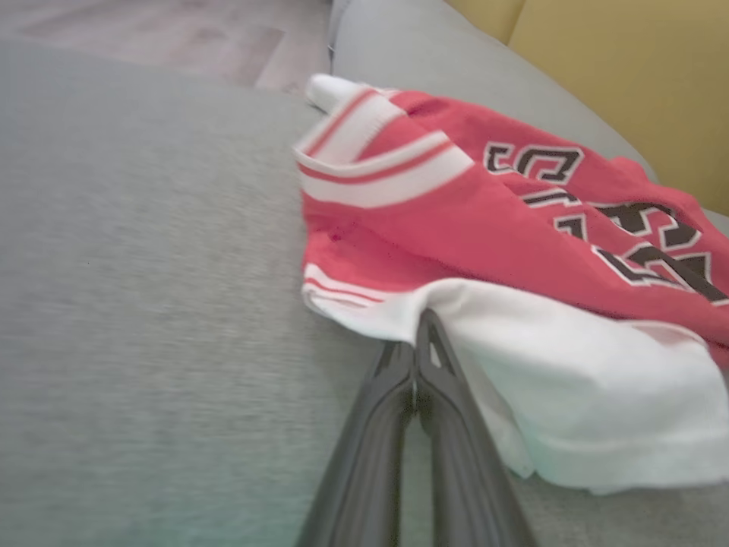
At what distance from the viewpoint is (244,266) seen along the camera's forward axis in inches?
5.93

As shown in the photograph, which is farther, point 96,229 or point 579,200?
point 579,200

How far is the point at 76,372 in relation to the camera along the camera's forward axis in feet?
0.363

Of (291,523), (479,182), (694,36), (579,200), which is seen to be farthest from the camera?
(694,36)

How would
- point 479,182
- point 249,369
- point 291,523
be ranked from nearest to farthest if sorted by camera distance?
point 291,523, point 249,369, point 479,182

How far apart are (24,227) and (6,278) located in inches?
1.00

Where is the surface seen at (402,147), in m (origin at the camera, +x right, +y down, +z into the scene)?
(0.016, -0.051, 0.150)

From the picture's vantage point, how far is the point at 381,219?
0.155 metres

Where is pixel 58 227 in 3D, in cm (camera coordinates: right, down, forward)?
(-11.2, -1.7, 14.7)

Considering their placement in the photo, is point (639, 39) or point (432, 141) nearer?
point (432, 141)

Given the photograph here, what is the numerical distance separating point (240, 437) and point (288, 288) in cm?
5.7

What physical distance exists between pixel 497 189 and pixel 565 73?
3.660 feet

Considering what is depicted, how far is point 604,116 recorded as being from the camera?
816mm

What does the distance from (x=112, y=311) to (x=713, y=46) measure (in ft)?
3.082

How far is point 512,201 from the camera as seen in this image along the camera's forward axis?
0.478ft

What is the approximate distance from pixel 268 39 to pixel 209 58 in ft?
1.634

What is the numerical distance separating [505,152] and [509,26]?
4.909 feet

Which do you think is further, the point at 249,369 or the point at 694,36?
the point at 694,36

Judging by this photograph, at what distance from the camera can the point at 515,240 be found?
0.471ft

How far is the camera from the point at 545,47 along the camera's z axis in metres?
1.101

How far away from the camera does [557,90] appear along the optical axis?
74.7 cm

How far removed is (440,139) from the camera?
0.148 metres

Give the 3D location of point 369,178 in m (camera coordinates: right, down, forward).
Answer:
(0.002, -0.038, 0.153)
